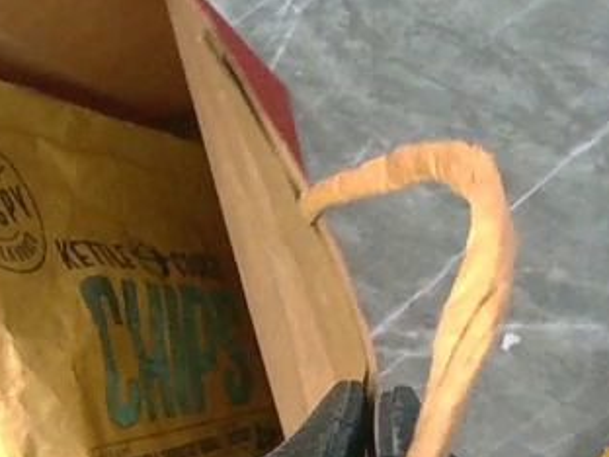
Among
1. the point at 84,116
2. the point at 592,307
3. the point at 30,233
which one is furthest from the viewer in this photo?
the point at 592,307

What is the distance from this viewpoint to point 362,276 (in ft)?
1.330

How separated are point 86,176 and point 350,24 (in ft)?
0.637

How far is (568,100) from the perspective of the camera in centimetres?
39.8

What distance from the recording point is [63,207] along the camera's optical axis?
272 mm

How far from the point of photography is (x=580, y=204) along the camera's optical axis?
15.35 inches

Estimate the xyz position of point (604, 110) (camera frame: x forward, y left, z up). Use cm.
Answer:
(39.4, -15.8, 6.2)

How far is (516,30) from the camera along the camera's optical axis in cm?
40.8

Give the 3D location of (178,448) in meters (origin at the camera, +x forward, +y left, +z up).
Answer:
(0.264, 0.043, -0.075)

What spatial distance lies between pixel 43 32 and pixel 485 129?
222mm

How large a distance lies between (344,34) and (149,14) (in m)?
0.166

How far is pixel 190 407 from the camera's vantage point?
0.905ft

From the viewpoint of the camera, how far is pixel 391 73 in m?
0.417

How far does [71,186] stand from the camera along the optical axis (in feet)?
0.914

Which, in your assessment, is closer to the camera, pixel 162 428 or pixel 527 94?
pixel 162 428

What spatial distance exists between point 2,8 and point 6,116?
3.4 centimetres

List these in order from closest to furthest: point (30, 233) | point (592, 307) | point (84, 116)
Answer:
1. point (30, 233)
2. point (84, 116)
3. point (592, 307)

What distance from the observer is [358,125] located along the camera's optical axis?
1.365 ft

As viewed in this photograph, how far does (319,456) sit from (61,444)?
0.497 feet

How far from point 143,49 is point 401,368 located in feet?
0.660

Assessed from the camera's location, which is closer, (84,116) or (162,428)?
(162,428)

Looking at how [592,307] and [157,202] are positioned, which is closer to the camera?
[157,202]

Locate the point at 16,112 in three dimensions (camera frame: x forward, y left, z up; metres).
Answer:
(0.273, 0.094, 0.038)
